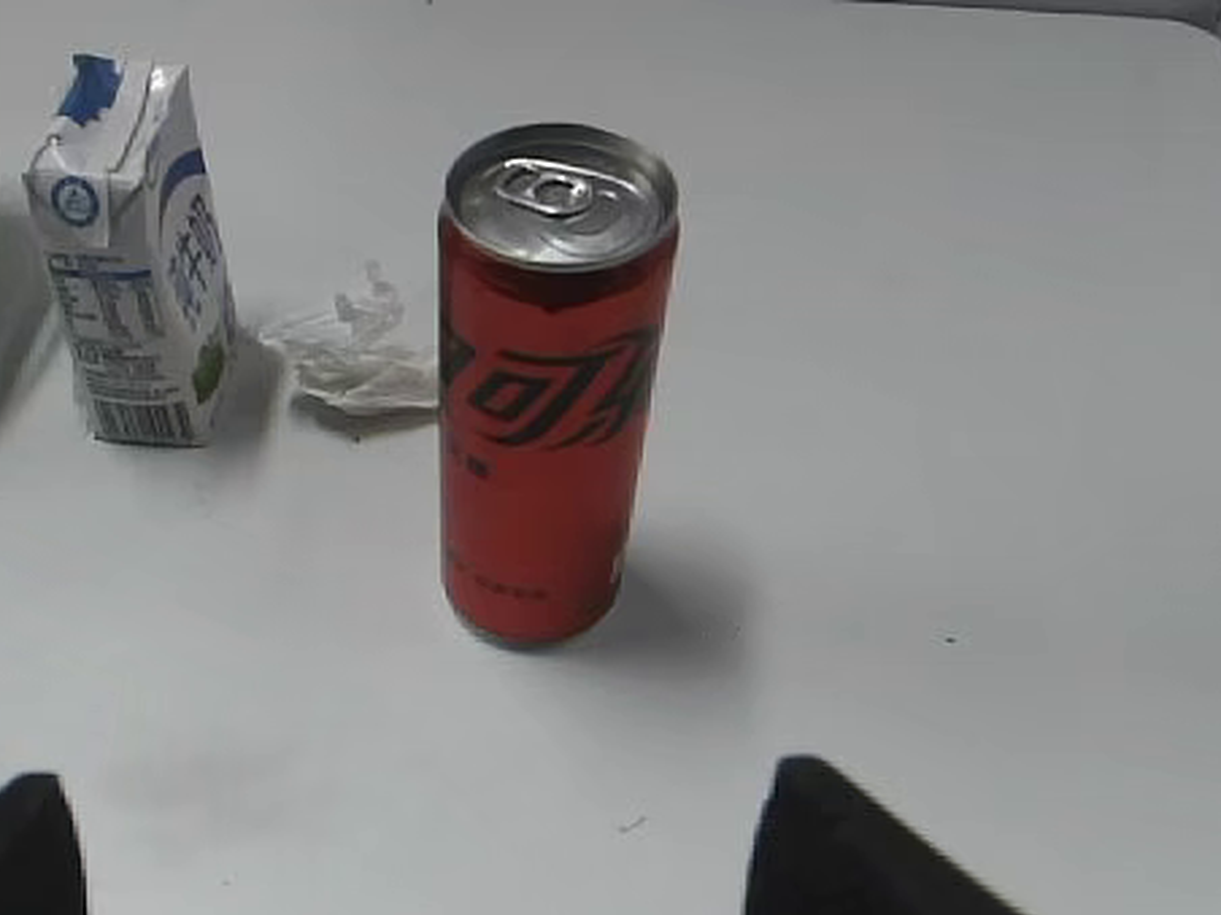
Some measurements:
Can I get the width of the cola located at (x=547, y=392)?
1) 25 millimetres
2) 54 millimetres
2)

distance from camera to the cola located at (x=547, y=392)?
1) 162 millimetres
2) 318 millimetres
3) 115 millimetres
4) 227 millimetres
2)

